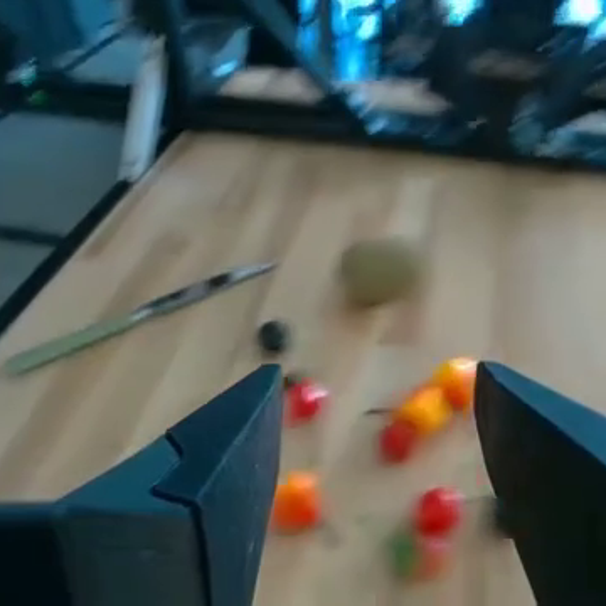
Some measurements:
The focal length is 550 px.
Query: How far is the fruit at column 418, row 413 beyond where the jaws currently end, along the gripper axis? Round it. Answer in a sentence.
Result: Depth-wise, along the approach, the fruit at column 418, row 413 lies in front of the fingers by 20 centimeters.
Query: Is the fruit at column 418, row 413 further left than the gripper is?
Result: No.
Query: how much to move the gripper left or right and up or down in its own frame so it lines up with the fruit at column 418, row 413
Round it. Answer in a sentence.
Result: The in-plane displacement from the gripper axis to the fruit at column 418, row 413 amounts to 4 centimeters to the right and 13 centimeters down.
